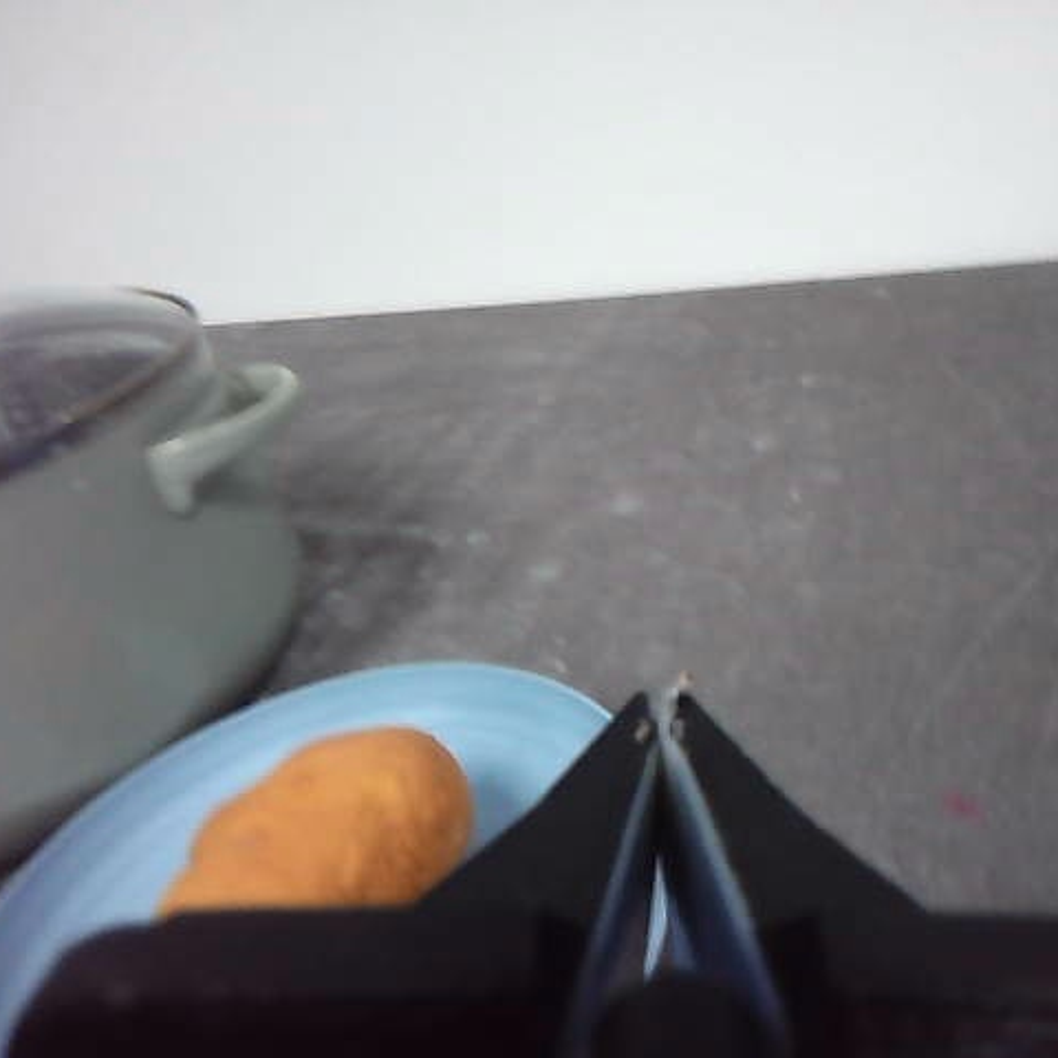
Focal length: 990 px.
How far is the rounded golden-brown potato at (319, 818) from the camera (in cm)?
25.9
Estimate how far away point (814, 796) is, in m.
0.313
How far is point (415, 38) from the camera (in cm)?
72.2
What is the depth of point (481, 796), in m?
0.330
